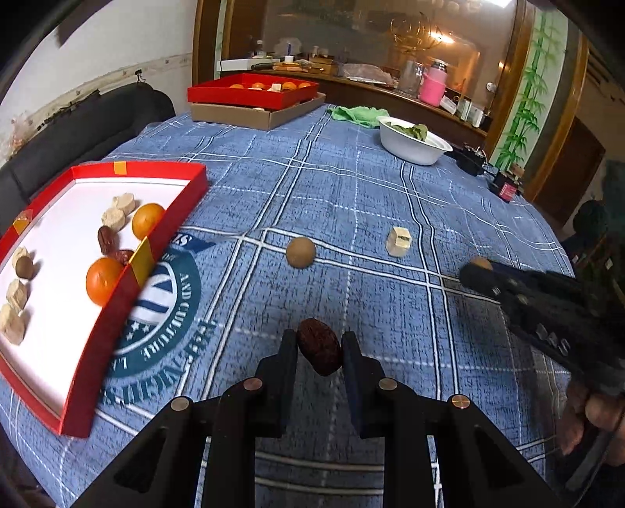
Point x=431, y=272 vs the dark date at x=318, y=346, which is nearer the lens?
dark date at x=318, y=346

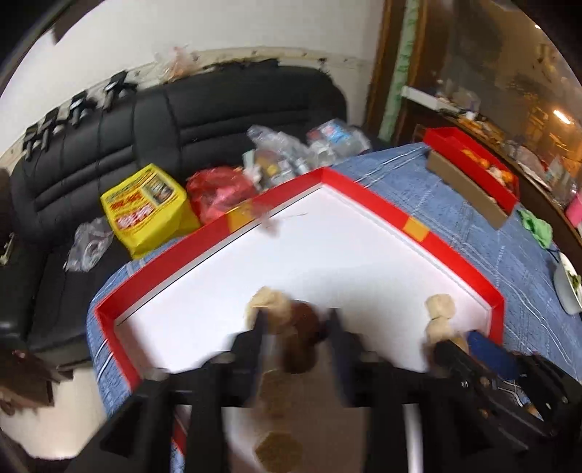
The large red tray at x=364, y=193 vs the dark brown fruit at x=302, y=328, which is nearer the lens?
dark brown fruit

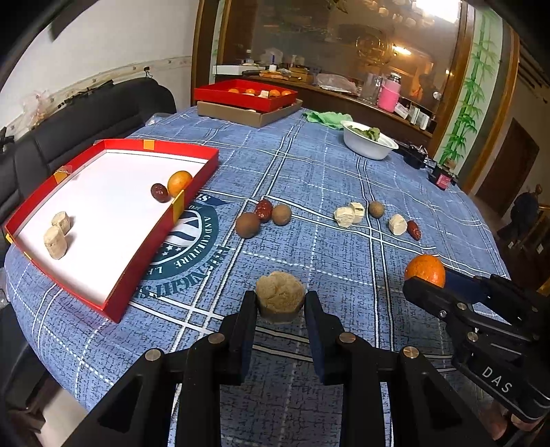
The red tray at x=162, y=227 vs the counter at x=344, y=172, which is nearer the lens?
red tray

